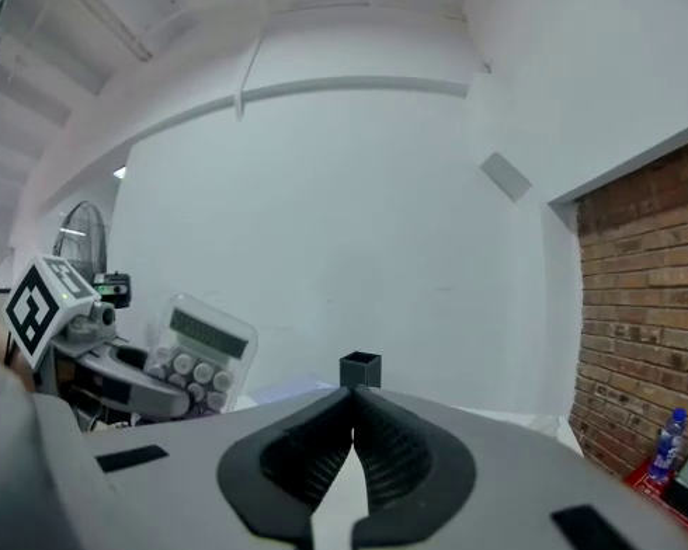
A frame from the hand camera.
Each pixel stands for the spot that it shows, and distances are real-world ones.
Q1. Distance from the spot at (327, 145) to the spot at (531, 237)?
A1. around 108.0 centimeters

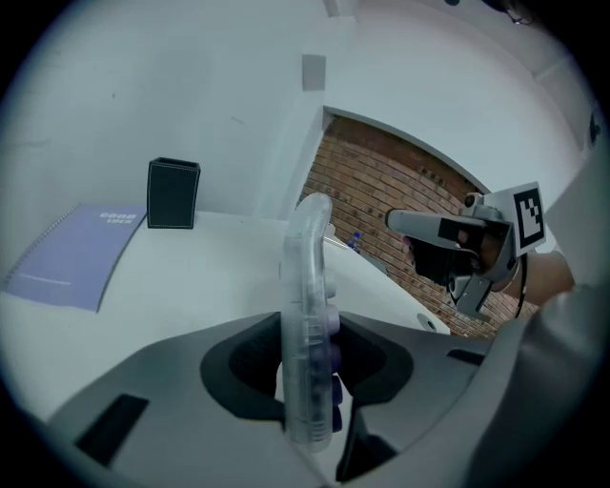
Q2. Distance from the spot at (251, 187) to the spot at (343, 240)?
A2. around 80.5 centimeters

